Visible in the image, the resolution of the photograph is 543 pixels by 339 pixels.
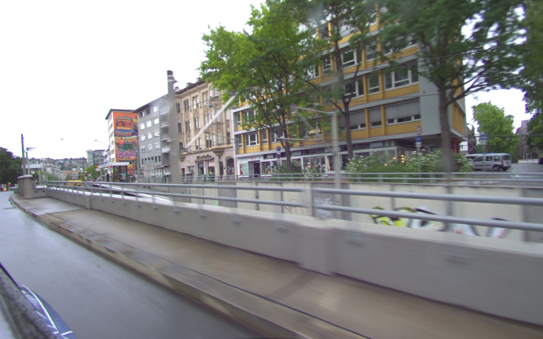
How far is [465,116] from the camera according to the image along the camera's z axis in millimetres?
36738

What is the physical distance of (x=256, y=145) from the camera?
1812 inches

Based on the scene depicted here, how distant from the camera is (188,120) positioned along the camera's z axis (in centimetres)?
5278

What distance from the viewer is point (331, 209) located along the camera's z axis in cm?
1309

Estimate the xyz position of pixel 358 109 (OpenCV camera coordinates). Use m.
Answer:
(9.26, -5.87, 28.64)

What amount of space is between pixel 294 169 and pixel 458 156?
14.9 metres

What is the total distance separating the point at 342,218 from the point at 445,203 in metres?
3.96

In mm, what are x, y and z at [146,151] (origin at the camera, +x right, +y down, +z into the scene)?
(-28381, -3908, 66193)

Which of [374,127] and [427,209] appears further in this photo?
[374,127]

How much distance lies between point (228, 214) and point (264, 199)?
3.69 m

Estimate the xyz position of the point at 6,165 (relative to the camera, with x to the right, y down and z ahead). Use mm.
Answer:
(-68945, -874, 74496)

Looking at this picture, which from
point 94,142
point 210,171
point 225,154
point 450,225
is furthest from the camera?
point 210,171

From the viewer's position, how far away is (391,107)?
2691cm

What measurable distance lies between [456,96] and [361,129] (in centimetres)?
1191

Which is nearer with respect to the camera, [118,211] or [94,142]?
[118,211]

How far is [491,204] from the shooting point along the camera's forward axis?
29.8 feet

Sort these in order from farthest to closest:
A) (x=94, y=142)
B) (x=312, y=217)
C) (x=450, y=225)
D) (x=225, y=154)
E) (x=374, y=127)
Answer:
(x=225, y=154) > (x=94, y=142) > (x=374, y=127) > (x=312, y=217) > (x=450, y=225)

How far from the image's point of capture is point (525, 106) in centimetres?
6004

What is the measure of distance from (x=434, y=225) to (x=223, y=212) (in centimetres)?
1268

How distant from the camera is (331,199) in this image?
13.1m

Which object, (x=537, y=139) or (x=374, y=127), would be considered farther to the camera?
(x=537, y=139)

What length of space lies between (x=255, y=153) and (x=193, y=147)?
17084 mm

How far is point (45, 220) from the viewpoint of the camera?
8447mm
